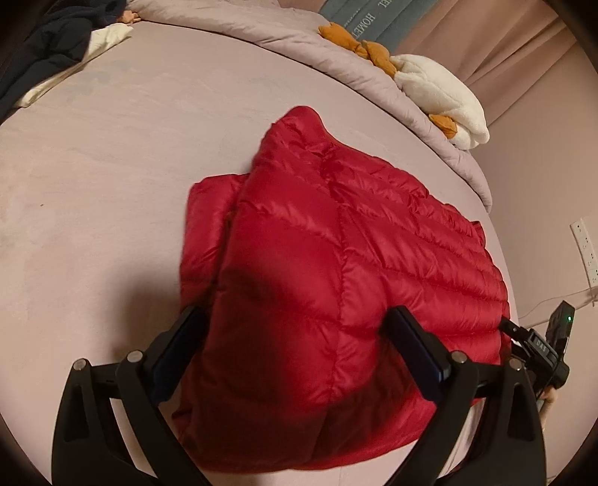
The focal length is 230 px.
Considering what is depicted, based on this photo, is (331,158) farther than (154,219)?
Yes

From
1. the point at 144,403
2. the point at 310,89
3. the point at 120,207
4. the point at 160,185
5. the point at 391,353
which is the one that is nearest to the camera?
the point at 144,403

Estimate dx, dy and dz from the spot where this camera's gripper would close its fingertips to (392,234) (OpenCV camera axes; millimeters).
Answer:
(58, -41, 4)

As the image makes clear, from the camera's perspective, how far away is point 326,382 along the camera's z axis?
0.085m

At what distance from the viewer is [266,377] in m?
0.078

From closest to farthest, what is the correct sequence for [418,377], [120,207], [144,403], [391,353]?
[144,403] < [418,377] < [391,353] < [120,207]

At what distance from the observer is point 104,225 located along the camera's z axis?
12.3 cm

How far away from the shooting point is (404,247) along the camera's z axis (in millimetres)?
134

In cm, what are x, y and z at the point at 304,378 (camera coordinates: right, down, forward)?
(0.2, 5.4, 8.1)

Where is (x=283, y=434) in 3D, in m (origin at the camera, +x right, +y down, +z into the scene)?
(-0.006, 0.076, 0.069)

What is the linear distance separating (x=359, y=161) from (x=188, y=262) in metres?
0.154

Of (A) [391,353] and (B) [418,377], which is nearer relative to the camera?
(B) [418,377]

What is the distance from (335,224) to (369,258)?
26mm

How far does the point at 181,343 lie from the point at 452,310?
0.557ft

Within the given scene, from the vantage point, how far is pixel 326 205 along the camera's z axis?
0.125 metres

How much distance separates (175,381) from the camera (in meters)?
0.069

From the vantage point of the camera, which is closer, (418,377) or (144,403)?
(144,403)

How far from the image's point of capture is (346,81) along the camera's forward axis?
1.579 ft

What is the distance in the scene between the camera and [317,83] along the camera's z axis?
1.345 ft

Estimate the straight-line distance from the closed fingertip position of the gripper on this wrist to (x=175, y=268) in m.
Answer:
0.087

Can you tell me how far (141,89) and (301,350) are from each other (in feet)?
1.083

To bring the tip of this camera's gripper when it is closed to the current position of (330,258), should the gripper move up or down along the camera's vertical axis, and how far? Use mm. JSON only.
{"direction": "up", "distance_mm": 28}

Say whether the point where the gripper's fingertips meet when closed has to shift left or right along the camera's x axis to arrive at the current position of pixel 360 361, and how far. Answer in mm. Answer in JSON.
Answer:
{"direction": "right", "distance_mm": 30}

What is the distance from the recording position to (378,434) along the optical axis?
0.081 m

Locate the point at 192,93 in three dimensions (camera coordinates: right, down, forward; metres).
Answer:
(-0.138, -0.195, 0.224)

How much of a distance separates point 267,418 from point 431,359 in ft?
0.223

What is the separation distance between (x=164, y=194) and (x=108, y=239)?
58 mm
